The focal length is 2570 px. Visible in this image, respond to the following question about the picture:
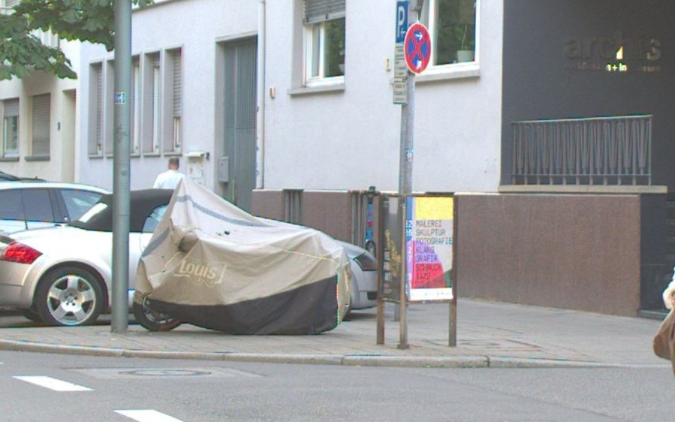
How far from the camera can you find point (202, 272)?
2256 cm

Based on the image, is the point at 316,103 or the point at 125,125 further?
the point at 125,125

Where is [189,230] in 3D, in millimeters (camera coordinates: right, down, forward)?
(-1299, 176, 22629)

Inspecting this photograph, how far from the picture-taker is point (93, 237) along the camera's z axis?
81.2 ft

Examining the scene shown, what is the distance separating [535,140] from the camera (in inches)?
1112

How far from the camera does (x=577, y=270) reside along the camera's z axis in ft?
87.4

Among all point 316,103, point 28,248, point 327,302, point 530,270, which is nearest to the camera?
point 327,302

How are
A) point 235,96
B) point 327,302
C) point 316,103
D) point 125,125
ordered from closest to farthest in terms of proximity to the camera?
1. point 327,302
2. point 316,103
3. point 235,96
4. point 125,125

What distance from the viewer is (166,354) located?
69.1ft

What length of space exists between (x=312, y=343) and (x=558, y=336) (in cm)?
243

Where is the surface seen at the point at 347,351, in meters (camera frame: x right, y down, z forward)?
(0.08, 1.14, 21.08)

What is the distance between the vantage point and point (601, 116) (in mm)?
28493

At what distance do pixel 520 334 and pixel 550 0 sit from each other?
20.0ft

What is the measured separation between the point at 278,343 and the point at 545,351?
7.57 feet

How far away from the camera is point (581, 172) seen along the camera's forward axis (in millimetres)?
28473

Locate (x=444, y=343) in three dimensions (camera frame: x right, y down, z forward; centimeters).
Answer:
(91, 112, 2187)

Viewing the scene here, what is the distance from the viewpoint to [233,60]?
3977cm

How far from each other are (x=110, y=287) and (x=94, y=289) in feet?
1.23

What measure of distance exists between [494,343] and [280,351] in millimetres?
1986

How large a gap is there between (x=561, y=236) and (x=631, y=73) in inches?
100.0

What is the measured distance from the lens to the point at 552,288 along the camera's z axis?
27.4m

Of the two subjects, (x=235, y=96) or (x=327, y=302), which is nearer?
(x=327, y=302)
